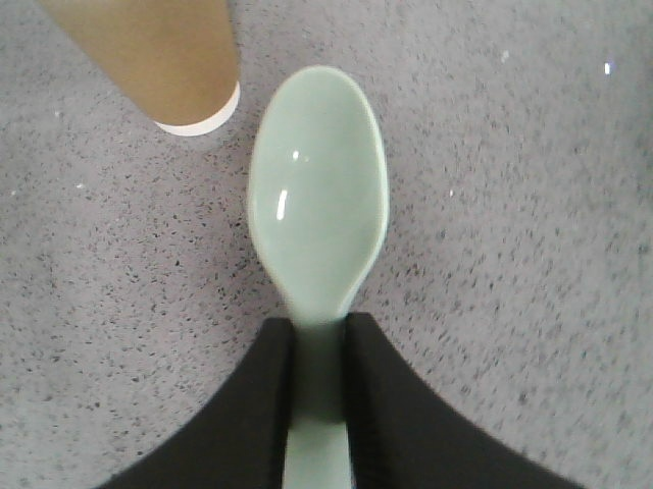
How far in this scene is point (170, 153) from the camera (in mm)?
298

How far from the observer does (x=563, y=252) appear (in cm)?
26.1

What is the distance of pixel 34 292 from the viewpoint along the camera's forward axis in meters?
0.277

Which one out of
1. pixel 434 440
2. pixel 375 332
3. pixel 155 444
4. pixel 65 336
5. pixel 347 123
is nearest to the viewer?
pixel 434 440

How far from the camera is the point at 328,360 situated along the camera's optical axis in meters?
0.112

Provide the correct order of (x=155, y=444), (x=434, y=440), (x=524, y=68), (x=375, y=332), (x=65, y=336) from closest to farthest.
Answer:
(x=434, y=440) → (x=375, y=332) → (x=155, y=444) → (x=65, y=336) → (x=524, y=68)

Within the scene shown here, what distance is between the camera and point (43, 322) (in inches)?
10.68

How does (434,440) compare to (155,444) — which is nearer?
(434,440)

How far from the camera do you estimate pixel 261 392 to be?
0.275ft

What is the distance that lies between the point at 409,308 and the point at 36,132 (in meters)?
0.245

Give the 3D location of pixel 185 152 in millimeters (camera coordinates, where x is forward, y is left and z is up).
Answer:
(298, 75, 43)

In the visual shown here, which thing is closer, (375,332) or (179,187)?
(375,332)

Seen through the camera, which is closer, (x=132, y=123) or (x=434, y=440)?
(x=434, y=440)

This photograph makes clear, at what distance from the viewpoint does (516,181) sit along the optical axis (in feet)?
0.903

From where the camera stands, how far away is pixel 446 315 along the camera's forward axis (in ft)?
0.836

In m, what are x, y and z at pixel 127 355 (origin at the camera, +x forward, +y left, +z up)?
(0.262, 0.096, -0.067)

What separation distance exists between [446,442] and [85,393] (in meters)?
0.237

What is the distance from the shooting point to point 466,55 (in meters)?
0.304

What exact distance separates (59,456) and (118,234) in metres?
0.114

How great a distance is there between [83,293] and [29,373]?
47 mm

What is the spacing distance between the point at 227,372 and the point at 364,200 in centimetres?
16.2

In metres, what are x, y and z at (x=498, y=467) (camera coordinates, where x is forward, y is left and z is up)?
(0.063, -0.023, -0.030)

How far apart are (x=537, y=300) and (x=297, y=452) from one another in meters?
0.184
